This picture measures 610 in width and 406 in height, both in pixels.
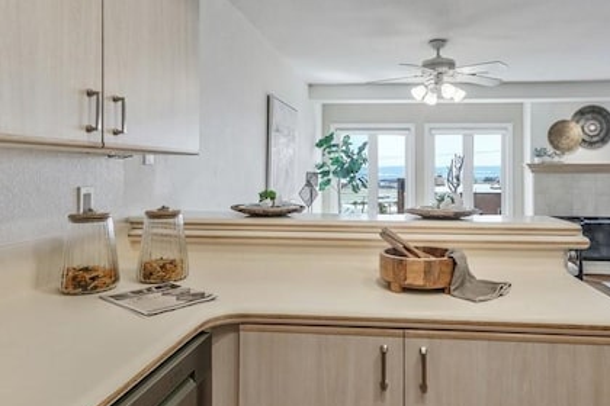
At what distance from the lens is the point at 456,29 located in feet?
11.5

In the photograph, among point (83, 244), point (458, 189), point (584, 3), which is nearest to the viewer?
point (83, 244)

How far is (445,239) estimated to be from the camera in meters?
1.77

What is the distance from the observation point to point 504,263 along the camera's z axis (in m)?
1.74

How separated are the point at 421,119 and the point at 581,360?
19.8ft

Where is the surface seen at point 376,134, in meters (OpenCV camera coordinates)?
(1.10, -1.05, 7.06)

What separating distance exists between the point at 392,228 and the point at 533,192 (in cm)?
524

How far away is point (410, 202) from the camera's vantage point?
695 cm

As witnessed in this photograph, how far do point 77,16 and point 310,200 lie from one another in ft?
6.51

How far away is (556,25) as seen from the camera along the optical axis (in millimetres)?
3357

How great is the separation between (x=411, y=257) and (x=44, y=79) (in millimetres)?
1100

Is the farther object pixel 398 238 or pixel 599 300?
pixel 398 238

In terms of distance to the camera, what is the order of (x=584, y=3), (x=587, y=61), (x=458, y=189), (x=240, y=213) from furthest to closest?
(x=458, y=189) > (x=587, y=61) > (x=584, y=3) > (x=240, y=213)

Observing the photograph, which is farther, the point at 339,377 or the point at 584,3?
the point at 584,3

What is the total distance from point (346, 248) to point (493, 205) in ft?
18.6

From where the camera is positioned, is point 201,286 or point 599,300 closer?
point 599,300

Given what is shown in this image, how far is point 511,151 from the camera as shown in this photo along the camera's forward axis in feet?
22.2

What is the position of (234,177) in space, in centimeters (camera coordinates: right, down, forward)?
(-47, -18, 326)

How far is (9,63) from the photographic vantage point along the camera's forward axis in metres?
0.97

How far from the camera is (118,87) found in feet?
4.34

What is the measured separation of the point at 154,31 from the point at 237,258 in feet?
2.89

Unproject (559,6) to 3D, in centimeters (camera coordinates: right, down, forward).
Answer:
(171, -132, 301)

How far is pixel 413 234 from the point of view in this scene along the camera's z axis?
177 centimetres
